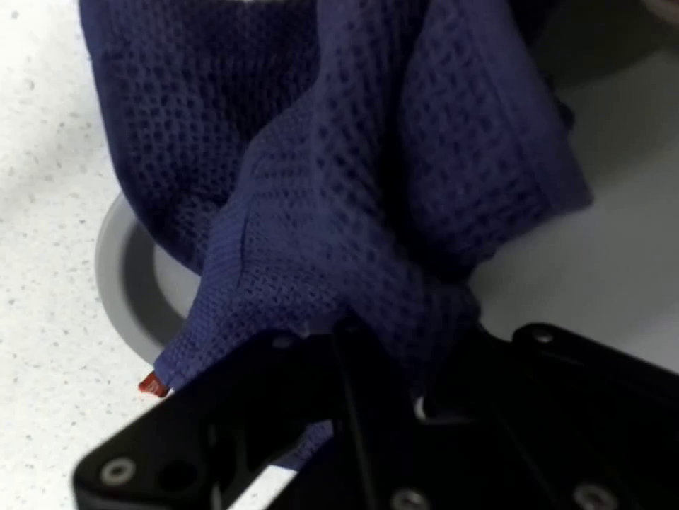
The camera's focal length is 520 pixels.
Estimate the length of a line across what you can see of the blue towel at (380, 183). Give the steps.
Real size ≈ 13.7 cm
Opposite edges: (126, 194), (580, 175)
Apparent size = √((580 - 126)² + (194 - 175)²) = 454 px
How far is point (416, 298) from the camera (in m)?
0.117
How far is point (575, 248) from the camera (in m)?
0.223
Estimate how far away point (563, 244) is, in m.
0.222
